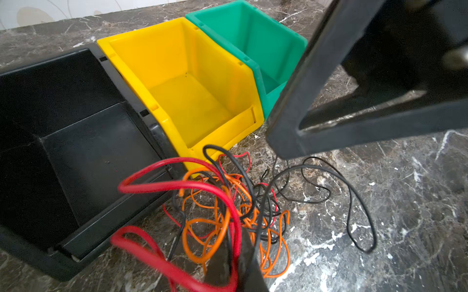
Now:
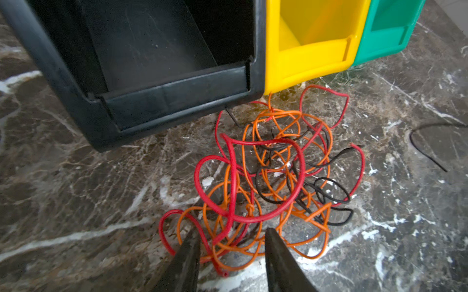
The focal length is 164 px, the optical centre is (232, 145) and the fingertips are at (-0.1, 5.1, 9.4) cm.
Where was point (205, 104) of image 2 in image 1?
[142, 210]
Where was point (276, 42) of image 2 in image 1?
[183, 145]
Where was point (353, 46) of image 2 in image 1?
[257, 110]
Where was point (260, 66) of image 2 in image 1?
[176, 167]
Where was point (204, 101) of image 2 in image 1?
[142, 208]
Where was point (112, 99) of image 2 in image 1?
[69, 241]
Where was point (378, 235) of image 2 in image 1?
[319, 257]
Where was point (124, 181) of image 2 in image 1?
[95, 290]
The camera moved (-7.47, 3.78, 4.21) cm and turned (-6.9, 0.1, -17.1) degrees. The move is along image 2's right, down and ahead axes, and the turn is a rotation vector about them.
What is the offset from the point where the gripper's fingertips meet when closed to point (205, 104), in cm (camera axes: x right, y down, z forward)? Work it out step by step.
Match in image 1: (142, 210)
Lens distortion: small
With the camera's turn undone = (142, 210) rotated by (6.9, -0.1, 17.1) degrees = (132, 160)
Shift in x = 132 - 205 = -73 px
Pixels from centre = 132 - 232 = -100 px
Depth = (focal length × move right - pixels from centre × move ahead) / shift = (164 × (-7.47) - (-100) × 4.21) / (-73) = (-1225.08 - (-421)) / (-73) = -804.08 / (-73) = 11.0 cm
Right of the camera = (x - centre x) × depth / focal length = (205 - 232) × 11.0 / 164 = -1.8 cm
Down from the camera = (y - centre y) × depth / focal length = (104 - 145) × 11.0 / 164 = -2.8 cm
Offset = (right, down, depth) - fingertips = (-1.8, -2.8, 11.0) - (-0.1, 5.1, 9.4) = (-1.7, -7.9, 1.6) cm
Between the fingers? no
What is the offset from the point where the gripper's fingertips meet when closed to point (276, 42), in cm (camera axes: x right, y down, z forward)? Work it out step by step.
Match in image 1: (183, 145)
Lens distortion: small
With the camera's turn undone = (183, 145) rotated by (6.9, -0.1, 17.1) degrees = (187, 111)
Shift in x = 187 - 276 = -89 px
Pixels from centre = 187 - 232 = -45 px
Depth = (focal length × move right - pixels from centre × move ahead) / shift = (164 × (-7.47) - (-45) × 4.21) / (-89) = (-1225.08 - (-189.45)) / (-89) = -1035.63 / (-89) = 11.6 cm
Right of the camera ≈ 3.2 cm
Down from the camera ≈ -6.8 cm
Offset = (right, down, depth) - fingertips = (3.2, -6.8, 11.6) - (-0.1, 5.1, 9.4) = (3.3, -11.9, 2.2) cm
Between the fingers? no
